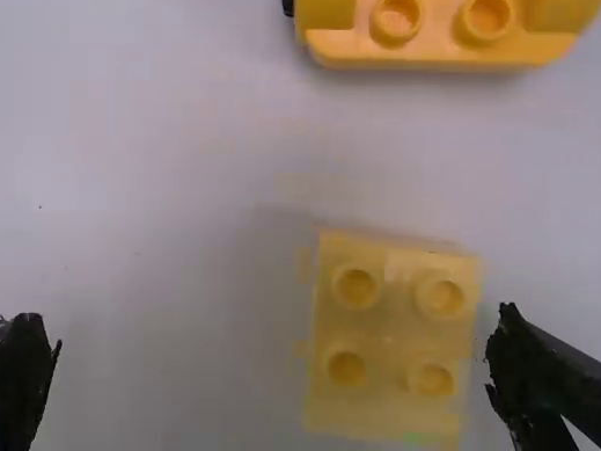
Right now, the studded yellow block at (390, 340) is 0.025m from the gripper tips.
